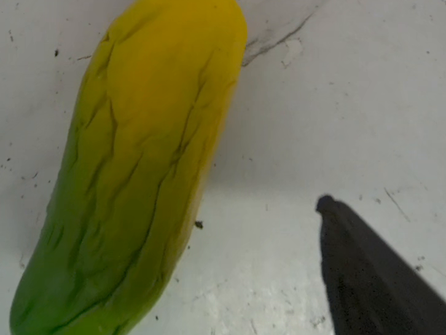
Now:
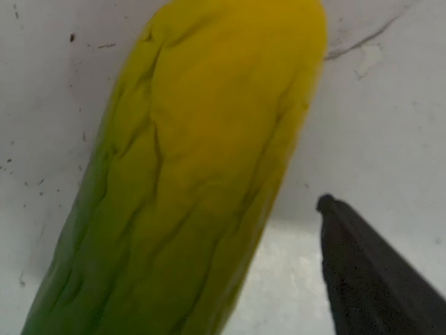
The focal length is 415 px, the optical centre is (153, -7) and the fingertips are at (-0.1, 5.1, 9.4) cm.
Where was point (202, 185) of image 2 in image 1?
[145, 140]
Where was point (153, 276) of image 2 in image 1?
[114, 215]
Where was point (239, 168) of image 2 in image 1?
[172, 125]
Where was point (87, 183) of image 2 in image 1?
[65, 156]
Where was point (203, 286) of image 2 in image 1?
[152, 220]
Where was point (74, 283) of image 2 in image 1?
[57, 234]
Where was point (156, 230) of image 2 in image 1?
[114, 179]
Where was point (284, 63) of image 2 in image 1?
[202, 46]
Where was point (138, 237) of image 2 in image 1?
[101, 186]
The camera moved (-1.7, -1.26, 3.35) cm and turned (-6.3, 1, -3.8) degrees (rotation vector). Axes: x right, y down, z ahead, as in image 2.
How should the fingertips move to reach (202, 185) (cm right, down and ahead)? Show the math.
In image 1: (145, 140)
Lens distortion: small
With the camera's turn undone = (145, 140) rotated by (6.3, -1, 3.8) degrees = (130, 89)
Shift in y = 89 - 185 = -96 px
Pixels from centre = 89 - (-7) = 96 px
Depth = (focal length * move down - pixels from centre * move ahead) / shift = (415 * (-1.26) - 96 * 3.35) / (-96) = (-522.9 - 321.6) / (-96) = -844.5 / (-96) = 8.8 cm
Right of the camera ~ 1.1 cm
Down from the camera ~ 3.8 cm
From the fingertips = (right, down, depth) - fingertips = (1.1, 3.8, 8.8) - (-0.1, 5.1, 9.4) = (1.2, -1.3, -0.6) cm
If I closed now, would that point be between the fingertips? maybe
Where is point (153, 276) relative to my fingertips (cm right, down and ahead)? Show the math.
In image 1: (114, 215)
Lens distortion: small
With the camera's turn undone = (114, 215) rotated by (6.3, -1, 3.8) degrees = (96, 157)
Shift in y = 157 - 276 = -119 px
Pixels from centre = 157 - (-7) = 164 px
Depth = (focal length * move down - pixels from centre * move ahead) / shift = (415 * (-1.26) - 164 * 3.35) / (-119) = (-522.9 - 549.4) / (-119) = -1072.3 / (-119) = 9.0 cm
Right of the camera ~ 0.0 cm
Down from the camera ~ 5.7 cm
From the fingertips = (right, down, depth) - fingertips = (0.0, 5.7, 9.0) - (-0.1, 5.1, 9.4) = (0.1, 0.6, -0.4) cm
If I closed now, would that point be between the fingertips? yes
